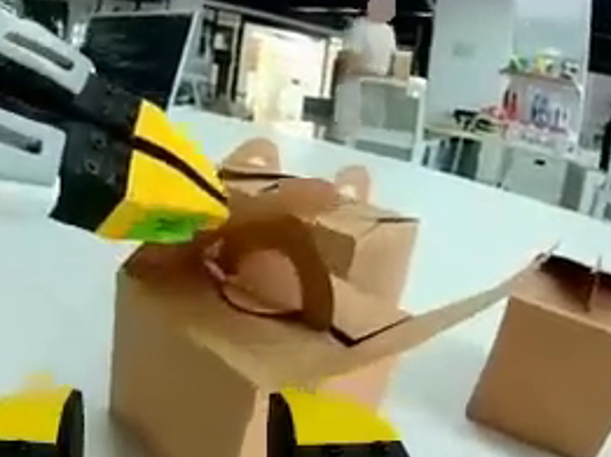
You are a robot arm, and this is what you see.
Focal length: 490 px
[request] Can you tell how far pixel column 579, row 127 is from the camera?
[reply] 328 cm.
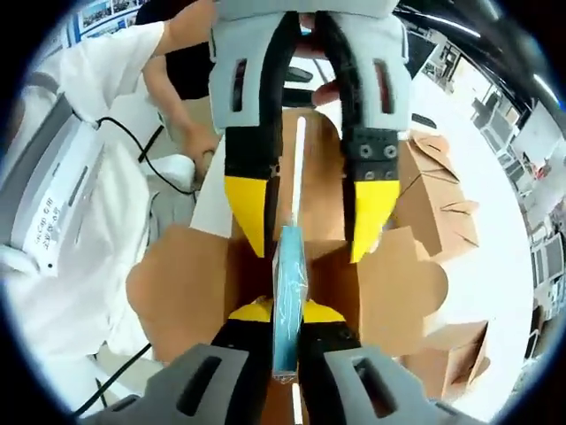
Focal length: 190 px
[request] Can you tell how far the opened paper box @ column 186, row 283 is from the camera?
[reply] 10 cm.
